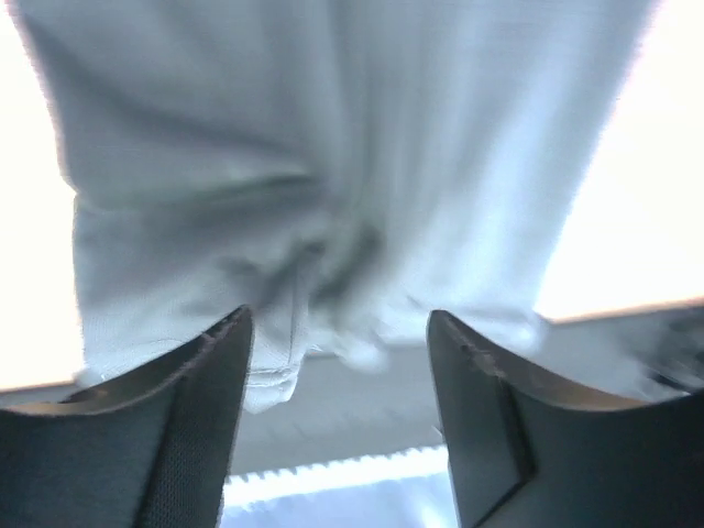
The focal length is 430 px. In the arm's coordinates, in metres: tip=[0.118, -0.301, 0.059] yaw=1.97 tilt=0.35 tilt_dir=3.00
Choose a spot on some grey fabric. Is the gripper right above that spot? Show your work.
Grey fabric: pixel (348, 167)
Going straight down, the gripper lands at: (322, 245)
Error right in the image: about 0.011 m
Error up in the image: about 0.037 m
Image right, in the arm's axes = (cos(yaw), sin(yaw)) = (cos(1.97), sin(1.97)) = (-0.389, 0.921)
Image up, in the arm's axes = (-sin(yaw), cos(yaw)) = (-0.921, -0.389)
Move = error right * image right + error up * image up = 0.011 * (-0.389, 0.921) + 0.037 * (-0.921, -0.389) = (-0.038, -0.004) m
Target = tip + move = (0.118, -0.301) + (-0.038, -0.004) = (0.080, -0.305) m
Length of the move = sqrt((-0.038)^2 + (-0.004)^2) = 0.038 m
Lined up (within 0.02 m)? 0.038 >= 0.02, so no
